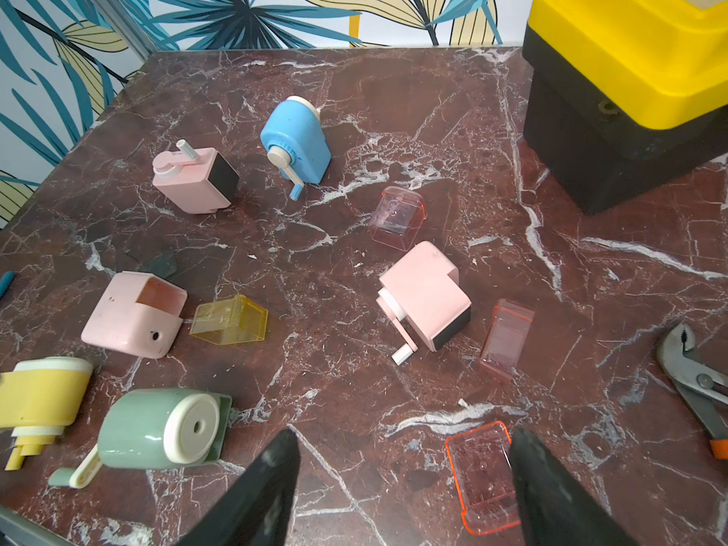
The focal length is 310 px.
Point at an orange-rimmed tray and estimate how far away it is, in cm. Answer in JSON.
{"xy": [483, 477], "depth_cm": 25.9}
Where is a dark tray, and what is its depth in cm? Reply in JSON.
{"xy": [583, 146], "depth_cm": 29.8}
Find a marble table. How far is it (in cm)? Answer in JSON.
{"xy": [634, 282], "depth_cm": 30.7}
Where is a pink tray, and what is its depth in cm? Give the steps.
Position in the image: (508, 338)
Edges: (493, 371), (517, 303)
Apparent size = sqrt((517 - 493)**2 + (371 - 303)**2) = 72 px
Real size ~ 5.7 cm
Depth = focal length * real size / apparent size = 310 * 5.7 / 72 = 24.5 cm
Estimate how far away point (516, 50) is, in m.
0.49
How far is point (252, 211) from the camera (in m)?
0.43
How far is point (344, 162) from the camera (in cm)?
43.9
